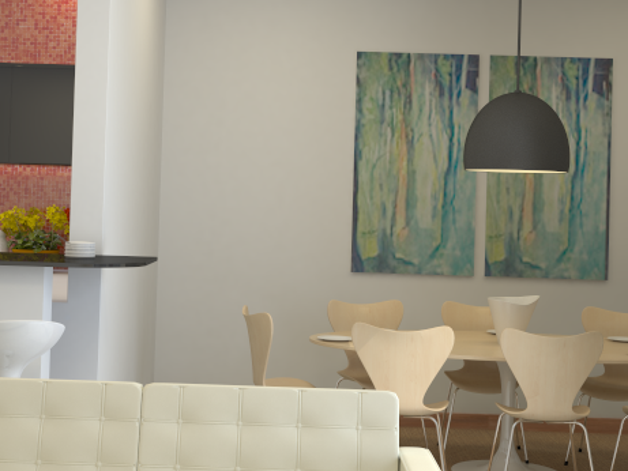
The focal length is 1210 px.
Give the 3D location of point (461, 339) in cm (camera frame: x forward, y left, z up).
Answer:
(708, -85, -60)

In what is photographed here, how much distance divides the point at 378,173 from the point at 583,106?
1463 mm

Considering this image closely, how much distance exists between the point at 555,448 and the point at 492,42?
2.71 metres

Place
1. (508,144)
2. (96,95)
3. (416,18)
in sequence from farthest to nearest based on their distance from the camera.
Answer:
(416,18) → (508,144) → (96,95)

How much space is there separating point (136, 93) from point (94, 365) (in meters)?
1.77

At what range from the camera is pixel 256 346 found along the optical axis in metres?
6.60

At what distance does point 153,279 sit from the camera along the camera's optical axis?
26.1 ft

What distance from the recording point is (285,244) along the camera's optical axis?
8224mm

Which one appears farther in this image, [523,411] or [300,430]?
[523,411]

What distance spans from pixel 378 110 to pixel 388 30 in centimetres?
56

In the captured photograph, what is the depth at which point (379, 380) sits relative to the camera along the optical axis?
20.1ft

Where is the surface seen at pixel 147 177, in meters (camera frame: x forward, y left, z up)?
(7.45, 1.03, 0.36)

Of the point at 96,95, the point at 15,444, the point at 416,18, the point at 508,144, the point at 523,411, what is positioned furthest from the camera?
the point at 416,18

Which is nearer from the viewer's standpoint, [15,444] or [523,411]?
[15,444]

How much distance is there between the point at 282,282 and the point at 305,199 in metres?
0.59

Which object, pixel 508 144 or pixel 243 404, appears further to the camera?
pixel 508 144

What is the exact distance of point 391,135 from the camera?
8.20 metres

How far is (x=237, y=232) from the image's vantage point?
8217 millimetres

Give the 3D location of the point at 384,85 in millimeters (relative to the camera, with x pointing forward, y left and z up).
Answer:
(8188, -481, 1026)

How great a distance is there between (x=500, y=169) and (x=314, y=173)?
1.87 m

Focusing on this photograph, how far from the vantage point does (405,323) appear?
27.1 feet

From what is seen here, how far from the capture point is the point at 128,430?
3669 mm

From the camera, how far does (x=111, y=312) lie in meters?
6.09
